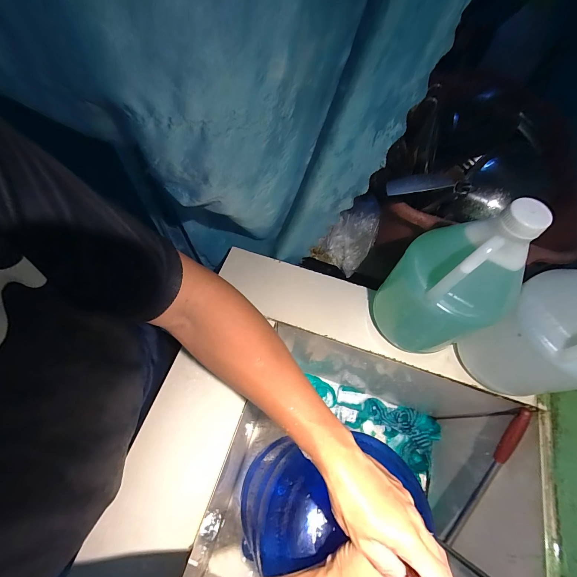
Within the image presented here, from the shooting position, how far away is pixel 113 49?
0.639ft

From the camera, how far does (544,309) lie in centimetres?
36.7

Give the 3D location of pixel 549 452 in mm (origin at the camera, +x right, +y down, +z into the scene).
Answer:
(412, 258, 459)

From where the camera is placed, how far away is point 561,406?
470mm

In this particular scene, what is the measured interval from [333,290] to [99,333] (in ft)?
1.336

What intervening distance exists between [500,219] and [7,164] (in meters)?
0.400

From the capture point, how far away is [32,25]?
191mm

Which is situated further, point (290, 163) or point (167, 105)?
point (290, 163)

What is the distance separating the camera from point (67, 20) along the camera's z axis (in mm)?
184

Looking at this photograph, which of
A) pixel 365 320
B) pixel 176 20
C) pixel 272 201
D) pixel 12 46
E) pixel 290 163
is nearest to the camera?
pixel 176 20

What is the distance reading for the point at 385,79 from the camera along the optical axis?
0.282m

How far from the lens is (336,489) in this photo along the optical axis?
28.2cm

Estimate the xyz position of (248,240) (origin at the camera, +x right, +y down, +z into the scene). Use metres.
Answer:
(-0.091, -0.110, 0.661)

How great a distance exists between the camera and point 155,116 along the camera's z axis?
0.242 meters

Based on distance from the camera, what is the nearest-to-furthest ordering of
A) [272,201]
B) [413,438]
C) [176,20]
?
1. [176,20]
2. [272,201]
3. [413,438]

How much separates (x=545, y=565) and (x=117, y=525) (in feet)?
1.967

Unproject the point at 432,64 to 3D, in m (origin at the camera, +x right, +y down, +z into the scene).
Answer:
(0.139, -0.217, 0.281)

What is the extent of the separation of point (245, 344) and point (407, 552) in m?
0.233

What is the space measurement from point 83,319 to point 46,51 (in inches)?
7.64

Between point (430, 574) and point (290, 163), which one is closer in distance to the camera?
point (430, 574)

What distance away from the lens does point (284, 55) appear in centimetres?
22.9

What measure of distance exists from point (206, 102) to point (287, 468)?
0.472 meters
